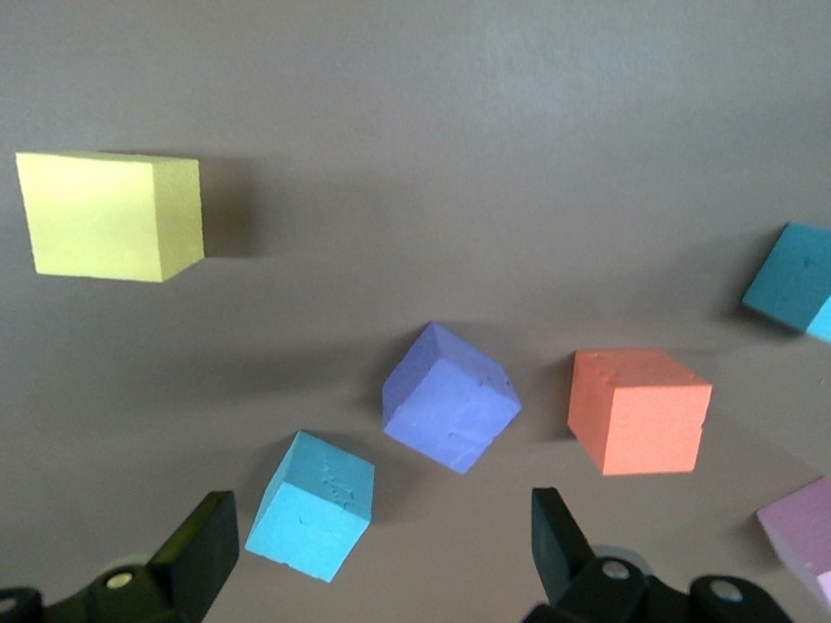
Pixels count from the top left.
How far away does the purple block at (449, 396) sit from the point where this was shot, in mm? The depth is 290 mm.
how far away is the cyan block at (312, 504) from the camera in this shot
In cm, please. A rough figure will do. 31 cm.
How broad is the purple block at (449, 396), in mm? That'd be about 79 mm.
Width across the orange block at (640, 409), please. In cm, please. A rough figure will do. Roughly 9 cm.
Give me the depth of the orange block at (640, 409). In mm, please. That's 297 mm.
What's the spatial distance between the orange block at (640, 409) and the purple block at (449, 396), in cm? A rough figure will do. Just about 11 cm.
